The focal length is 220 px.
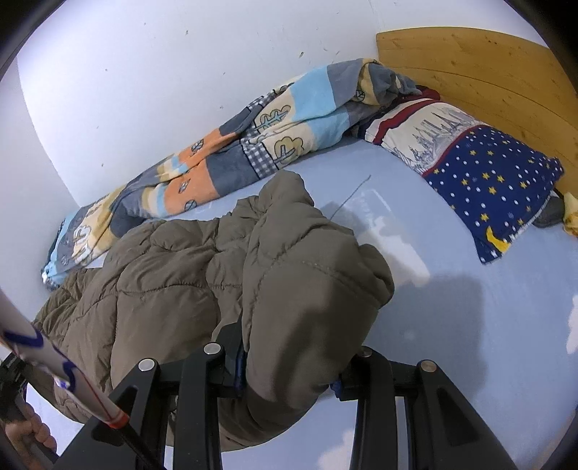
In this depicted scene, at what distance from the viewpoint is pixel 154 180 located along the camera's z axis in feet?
2.022

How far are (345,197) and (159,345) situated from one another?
16.00 inches

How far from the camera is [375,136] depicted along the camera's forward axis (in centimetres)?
55.7

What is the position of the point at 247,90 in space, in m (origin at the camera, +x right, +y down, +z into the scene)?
(-0.175, -0.716, 0.811)

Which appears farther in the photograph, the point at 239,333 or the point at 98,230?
the point at 98,230

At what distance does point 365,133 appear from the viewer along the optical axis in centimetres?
59.2

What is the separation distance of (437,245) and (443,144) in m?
0.276

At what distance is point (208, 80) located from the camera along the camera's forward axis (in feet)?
2.414

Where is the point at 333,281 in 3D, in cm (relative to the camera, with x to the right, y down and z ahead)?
(1.4, 0.9, 6.4)

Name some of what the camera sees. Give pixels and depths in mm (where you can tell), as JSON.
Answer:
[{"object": "wooden headboard", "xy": [487, 72]}, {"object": "starry blue pillow", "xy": [480, 173]}, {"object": "sheet", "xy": [451, 325], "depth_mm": 206}]

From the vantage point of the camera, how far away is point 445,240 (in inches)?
11.52

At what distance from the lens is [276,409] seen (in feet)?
0.218

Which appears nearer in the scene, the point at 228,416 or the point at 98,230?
the point at 228,416

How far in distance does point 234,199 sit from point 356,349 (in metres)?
0.553

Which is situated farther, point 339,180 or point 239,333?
point 339,180

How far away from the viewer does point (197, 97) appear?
2.559 ft

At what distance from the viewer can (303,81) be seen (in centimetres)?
52.1

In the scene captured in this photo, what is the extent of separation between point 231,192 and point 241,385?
58.0cm
